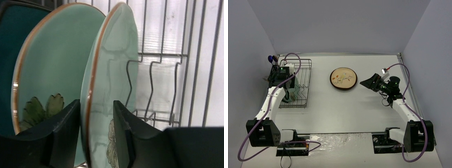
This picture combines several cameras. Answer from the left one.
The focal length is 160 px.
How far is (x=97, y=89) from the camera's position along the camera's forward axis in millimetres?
128

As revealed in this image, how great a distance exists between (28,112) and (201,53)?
267 mm

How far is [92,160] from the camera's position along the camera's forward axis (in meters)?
0.122

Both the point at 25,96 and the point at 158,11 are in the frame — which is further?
the point at 158,11

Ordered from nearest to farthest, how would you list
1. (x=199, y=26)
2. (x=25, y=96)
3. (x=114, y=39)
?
(x=25, y=96)
(x=114, y=39)
(x=199, y=26)

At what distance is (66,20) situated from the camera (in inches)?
5.85

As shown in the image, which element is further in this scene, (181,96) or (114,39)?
(181,96)

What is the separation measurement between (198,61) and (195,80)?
0.032m

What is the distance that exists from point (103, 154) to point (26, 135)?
0.092 m

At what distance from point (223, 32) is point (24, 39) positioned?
283 mm

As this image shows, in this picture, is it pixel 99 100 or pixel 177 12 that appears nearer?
pixel 99 100

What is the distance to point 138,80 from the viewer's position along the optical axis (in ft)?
0.948

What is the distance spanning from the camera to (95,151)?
0.127 m

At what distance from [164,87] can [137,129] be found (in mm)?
218

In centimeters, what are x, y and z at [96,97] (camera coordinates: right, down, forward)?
(-1.3, 1.1, 12.7)

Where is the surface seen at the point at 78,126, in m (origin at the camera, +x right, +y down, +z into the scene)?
(-0.028, 0.036, 0.132)

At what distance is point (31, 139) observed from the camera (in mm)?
47

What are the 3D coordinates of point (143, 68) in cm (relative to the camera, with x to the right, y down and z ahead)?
(5.5, -2.7, 28.6)

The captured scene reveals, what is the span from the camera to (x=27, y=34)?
0.469 feet

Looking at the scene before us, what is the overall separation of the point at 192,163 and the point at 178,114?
27.4 centimetres

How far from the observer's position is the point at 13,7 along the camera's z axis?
130 mm

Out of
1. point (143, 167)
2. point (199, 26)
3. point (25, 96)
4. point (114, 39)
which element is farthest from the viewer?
point (199, 26)

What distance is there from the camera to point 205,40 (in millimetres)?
262
